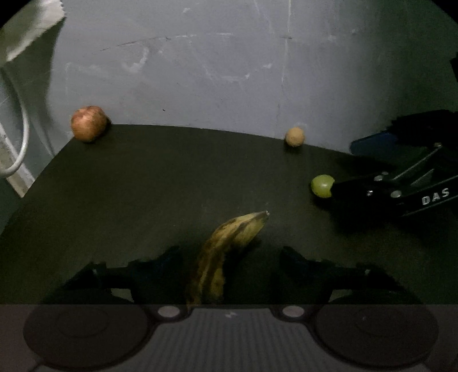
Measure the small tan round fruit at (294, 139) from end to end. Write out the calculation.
True size ≈ 2.7 cm
Opposite edges: (292, 127), (296, 148)
Apparent size = √((296 − 292)² + (148 − 127)²) = 21 px
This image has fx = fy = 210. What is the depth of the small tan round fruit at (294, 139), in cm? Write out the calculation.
Distance = focal length × true size ÷ apparent size = 210 × 2.7 ÷ 21 = 27.0 cm
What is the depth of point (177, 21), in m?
0.181
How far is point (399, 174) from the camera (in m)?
0.110
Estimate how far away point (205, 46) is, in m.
0.206
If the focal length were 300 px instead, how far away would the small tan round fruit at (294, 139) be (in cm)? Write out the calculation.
Distance = focal length × true size ÷ apparent size = 300 × 2.7 ÷ 21 = 38.6 cm
